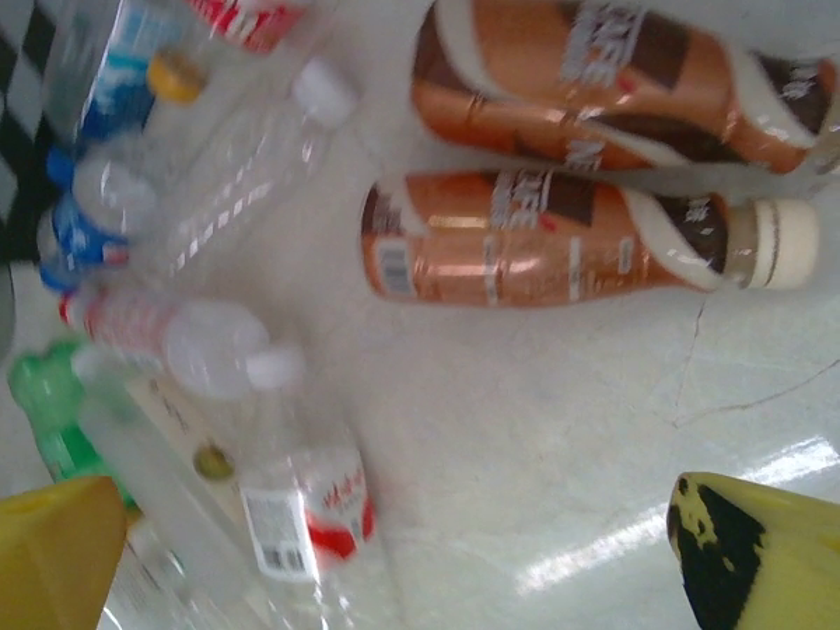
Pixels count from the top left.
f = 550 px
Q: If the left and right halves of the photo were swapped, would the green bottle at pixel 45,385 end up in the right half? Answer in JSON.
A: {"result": "yes"}
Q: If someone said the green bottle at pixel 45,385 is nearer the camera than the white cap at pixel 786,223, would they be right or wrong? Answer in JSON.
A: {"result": "wrong"}
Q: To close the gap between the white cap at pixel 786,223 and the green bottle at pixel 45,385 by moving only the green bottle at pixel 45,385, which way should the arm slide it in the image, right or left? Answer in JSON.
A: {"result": "right"}
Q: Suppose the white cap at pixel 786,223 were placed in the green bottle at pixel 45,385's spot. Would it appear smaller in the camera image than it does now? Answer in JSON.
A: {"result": "yes"}
